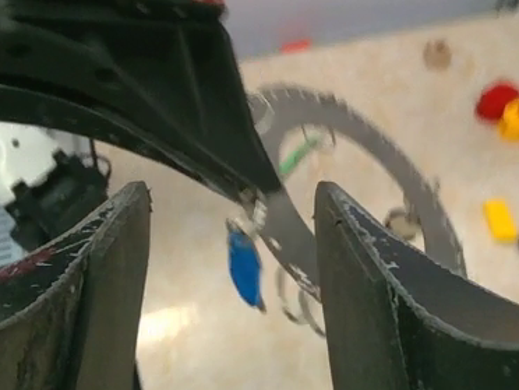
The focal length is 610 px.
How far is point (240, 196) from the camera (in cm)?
23.9
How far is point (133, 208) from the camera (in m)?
0.120
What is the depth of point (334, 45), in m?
0.909
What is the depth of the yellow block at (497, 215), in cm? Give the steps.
True span ≈ 5.1 cm
Endpoints: (492, 200), (507, 242)
Span in pixels = √((507 - 492)² + (242 - 200)²) = 45 px
Distance = focal length × true span / span in pixels = 610 × 5.1 / 45 = 69.1 cm
